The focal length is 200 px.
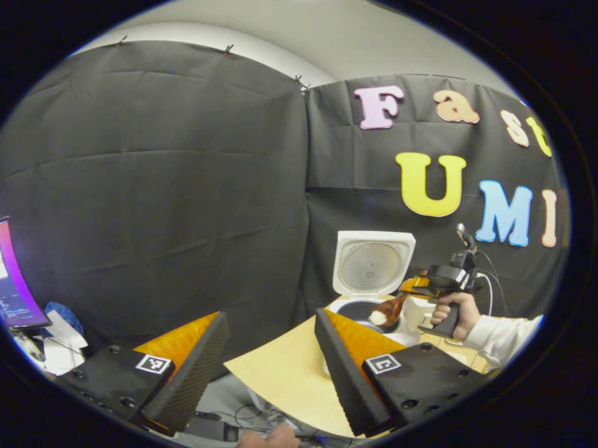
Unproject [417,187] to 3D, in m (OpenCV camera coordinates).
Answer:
(0.599, -0.204, 0.854)

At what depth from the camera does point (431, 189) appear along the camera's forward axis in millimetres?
818

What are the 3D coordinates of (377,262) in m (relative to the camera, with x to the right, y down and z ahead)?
(0.267, 0.142, 0.620)

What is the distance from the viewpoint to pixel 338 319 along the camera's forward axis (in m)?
0.13

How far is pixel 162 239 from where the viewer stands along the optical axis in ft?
1.97

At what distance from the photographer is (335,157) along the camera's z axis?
3.737 feet

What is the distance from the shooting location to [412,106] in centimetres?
79.6

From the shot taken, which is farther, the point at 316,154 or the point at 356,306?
the point at 316,154

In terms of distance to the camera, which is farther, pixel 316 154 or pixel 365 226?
pixel 316 154

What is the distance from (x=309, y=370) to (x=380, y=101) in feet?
4.88

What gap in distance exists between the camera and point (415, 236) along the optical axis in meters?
0.89

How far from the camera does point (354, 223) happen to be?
1097 millimetres

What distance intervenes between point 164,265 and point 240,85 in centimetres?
106.1

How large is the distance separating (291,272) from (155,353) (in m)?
1.14

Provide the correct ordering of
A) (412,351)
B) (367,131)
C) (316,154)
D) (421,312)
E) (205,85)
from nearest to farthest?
(412,351) → (421,312) → (205,85) → (367,131) → (316,154)

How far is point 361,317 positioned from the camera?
2.076ft

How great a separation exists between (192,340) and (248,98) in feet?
3.74

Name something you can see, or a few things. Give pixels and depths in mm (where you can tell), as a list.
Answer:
- lit monitor [0,274]
- white rice cooker [366,308]: 629 mm
